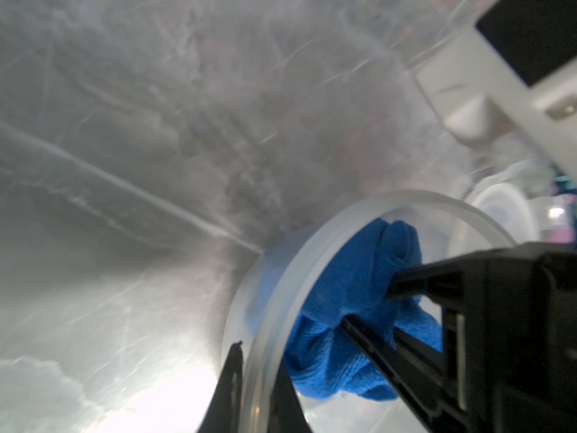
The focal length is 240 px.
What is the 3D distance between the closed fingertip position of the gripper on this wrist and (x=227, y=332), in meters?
0.06

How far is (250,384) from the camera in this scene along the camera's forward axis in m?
0.07

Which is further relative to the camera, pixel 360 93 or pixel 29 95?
pixel 360 93

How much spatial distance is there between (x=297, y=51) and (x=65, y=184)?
158 millimetres

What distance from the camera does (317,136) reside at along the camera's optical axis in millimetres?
177

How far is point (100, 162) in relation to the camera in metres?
0.11

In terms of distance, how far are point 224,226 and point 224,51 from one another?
0.326 feet

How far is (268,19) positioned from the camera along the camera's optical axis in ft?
0.51

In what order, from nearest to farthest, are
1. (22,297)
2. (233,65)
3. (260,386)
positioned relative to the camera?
1. (260,386)
2. (22,297)
3. (233,65)

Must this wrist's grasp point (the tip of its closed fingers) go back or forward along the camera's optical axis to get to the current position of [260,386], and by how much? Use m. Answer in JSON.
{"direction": "back", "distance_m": 0.024}

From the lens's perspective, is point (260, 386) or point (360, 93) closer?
point (260, 386)

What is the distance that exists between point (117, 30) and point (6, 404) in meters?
0.18

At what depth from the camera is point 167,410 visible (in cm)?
12.9

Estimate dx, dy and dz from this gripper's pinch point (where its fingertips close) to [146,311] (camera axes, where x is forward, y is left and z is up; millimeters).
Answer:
(29, 66, 2)

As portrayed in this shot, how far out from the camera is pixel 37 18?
9.9 centimetres

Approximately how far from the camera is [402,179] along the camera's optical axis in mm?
221

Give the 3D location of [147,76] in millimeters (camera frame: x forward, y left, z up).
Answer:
(122, 76, 71)

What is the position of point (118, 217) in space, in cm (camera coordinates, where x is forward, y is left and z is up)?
(11.6, 8.9, 0.0)

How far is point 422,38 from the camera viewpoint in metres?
0.23

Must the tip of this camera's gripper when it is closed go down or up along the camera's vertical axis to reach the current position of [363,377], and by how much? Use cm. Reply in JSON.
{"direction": "down", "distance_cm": 2.4}

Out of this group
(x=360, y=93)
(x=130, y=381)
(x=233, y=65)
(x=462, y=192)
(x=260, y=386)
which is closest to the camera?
(x=260, y=386)

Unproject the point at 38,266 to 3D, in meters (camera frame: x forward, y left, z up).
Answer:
(0.100, 0.118, -0.022)

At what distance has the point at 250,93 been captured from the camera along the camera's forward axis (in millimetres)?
151

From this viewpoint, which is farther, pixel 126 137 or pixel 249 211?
pixel 249 211

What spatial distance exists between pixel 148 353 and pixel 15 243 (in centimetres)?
8.1

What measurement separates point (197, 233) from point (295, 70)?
122 millimetres

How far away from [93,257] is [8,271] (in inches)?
1.31
